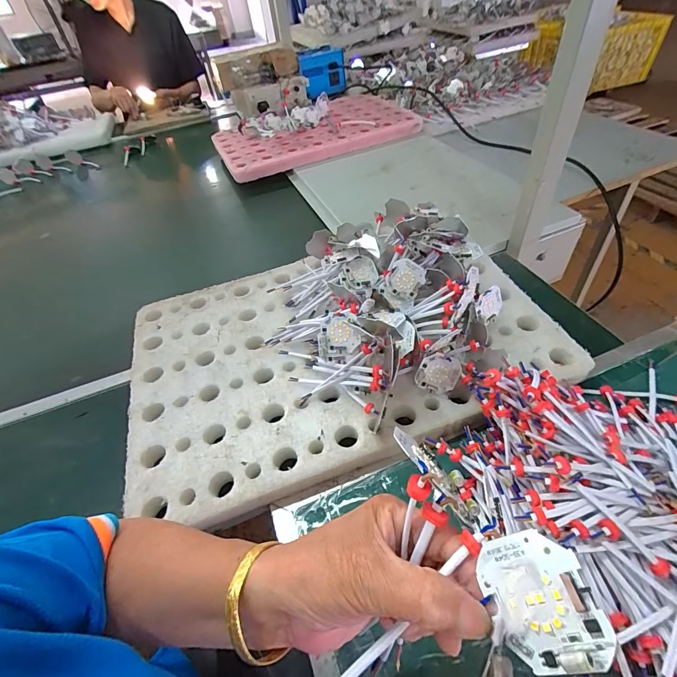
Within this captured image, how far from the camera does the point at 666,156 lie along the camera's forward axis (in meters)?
0.84

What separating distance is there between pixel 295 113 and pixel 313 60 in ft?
1.32

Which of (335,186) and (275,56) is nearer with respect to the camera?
(335,186)

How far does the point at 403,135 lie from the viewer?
3.342 feet

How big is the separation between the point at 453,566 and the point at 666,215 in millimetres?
2431

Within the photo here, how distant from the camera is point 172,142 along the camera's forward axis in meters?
1.52

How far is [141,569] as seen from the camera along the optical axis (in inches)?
9.71

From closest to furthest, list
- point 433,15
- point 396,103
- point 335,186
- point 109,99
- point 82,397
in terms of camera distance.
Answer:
point 82,397, point 335,186, point 396,103, point 109,99, point 433,15

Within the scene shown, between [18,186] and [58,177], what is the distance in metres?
0.12

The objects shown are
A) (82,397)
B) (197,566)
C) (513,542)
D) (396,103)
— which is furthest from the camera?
(396,103)

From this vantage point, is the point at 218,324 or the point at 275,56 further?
the point at 275,56

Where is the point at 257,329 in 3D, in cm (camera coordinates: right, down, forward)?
(-11.8, -1.3, 53.3)

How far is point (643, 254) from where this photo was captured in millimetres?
1755

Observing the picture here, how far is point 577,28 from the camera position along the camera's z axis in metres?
0.42

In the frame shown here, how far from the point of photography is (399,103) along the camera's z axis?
115.6 cm

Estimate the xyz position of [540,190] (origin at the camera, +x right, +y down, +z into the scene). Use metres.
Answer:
(0.309, -0.226, 0.559)

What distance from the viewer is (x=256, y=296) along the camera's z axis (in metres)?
0.58

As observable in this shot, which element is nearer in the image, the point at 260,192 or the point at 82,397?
the point at 82,397

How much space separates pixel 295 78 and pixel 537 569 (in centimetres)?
148.2

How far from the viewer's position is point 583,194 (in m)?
0.79

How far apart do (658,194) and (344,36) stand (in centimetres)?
175.0

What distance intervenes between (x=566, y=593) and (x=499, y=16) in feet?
7.75

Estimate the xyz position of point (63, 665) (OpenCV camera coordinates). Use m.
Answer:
(-0.138, 0.164, 0.184)
